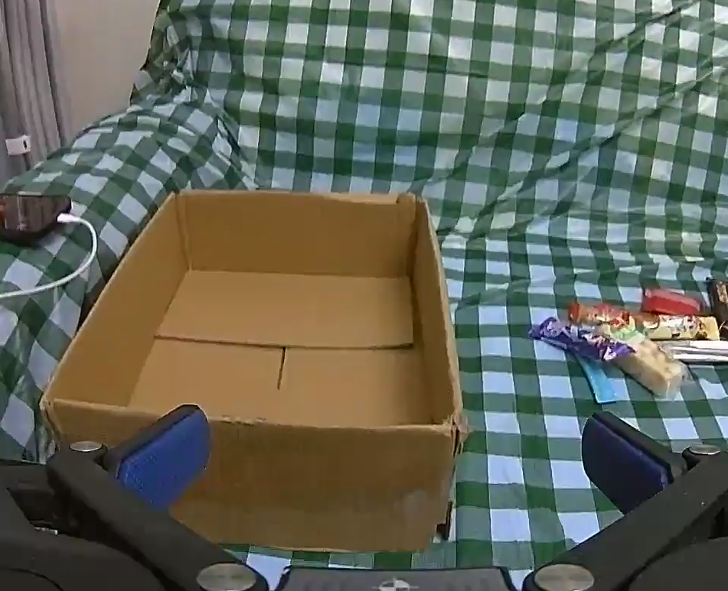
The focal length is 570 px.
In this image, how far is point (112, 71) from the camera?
103.2cm

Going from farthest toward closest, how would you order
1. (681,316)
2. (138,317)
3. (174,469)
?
(681,316) > (138,317) > (174,469)

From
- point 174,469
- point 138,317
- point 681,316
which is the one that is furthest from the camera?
point 681,316

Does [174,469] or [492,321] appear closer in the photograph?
[174,469]

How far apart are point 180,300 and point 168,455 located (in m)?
0.509

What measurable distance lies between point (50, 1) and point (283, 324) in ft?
3.067

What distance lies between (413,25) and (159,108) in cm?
38.6

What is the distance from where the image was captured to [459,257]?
74.8 centimetres

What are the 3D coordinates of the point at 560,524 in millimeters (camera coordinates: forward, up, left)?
(403, -181, -151)

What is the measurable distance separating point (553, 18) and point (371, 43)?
0.879ft

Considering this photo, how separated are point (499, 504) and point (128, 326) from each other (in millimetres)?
346

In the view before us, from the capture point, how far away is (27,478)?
8.0cm

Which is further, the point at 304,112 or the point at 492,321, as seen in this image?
the point at 304,112

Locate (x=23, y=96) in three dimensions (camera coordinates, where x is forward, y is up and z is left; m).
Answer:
(0.940, 0.386, 0.685)

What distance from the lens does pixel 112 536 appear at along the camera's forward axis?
6.7cm

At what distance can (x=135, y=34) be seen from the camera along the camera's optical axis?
3.213ft

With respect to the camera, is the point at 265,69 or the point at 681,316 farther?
the point at 265,69

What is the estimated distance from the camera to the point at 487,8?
0.729 metres

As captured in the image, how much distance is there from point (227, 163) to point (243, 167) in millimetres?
39

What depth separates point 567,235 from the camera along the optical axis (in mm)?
779

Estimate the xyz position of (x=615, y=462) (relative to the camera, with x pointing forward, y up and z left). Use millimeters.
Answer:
(105, -35, -51)

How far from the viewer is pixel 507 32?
738 millimetres

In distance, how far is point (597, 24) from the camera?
715mm
